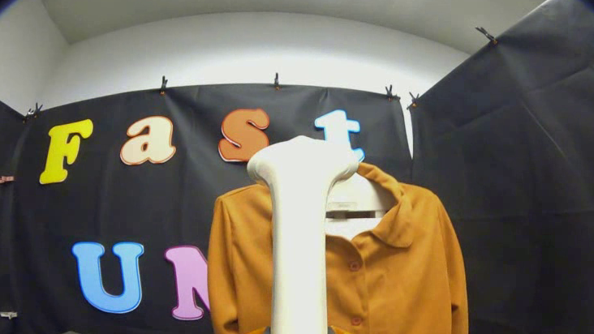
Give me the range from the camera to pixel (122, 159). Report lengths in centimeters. 91.0 centimeters
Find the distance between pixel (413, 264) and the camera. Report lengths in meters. 0.379 meters
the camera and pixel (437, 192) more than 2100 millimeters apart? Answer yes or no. No
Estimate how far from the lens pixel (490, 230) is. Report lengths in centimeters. 67.6 centimeters
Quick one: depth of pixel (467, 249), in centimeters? 75.5 centimeters
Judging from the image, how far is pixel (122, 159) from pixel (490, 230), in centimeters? 137.7 centimeters
